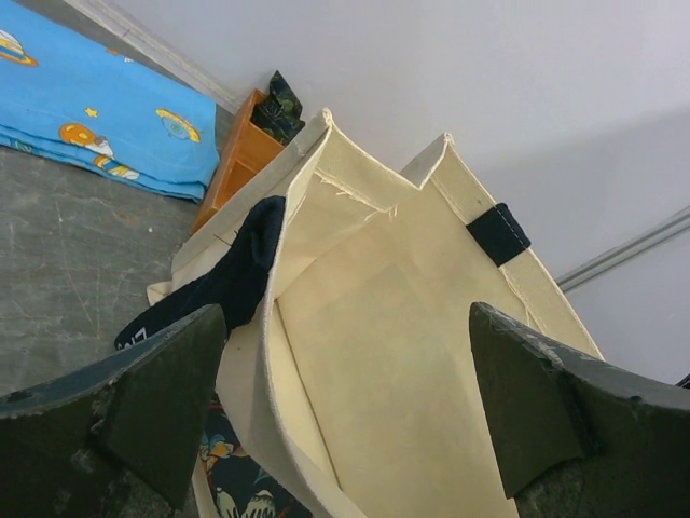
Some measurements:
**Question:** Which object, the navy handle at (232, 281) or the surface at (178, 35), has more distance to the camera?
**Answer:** The surface at (178, 35).

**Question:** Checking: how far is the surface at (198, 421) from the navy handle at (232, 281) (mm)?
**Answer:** 71 mm.

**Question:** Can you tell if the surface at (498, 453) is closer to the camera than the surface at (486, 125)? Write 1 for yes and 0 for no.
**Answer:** 1

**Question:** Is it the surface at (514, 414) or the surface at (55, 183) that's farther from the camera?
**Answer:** The surface at (55, 183).

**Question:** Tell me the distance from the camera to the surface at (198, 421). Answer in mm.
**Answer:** 122 mm.

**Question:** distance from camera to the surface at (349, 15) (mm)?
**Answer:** 519 mm.

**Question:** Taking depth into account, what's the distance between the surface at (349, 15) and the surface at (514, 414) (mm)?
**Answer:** 538 mm.

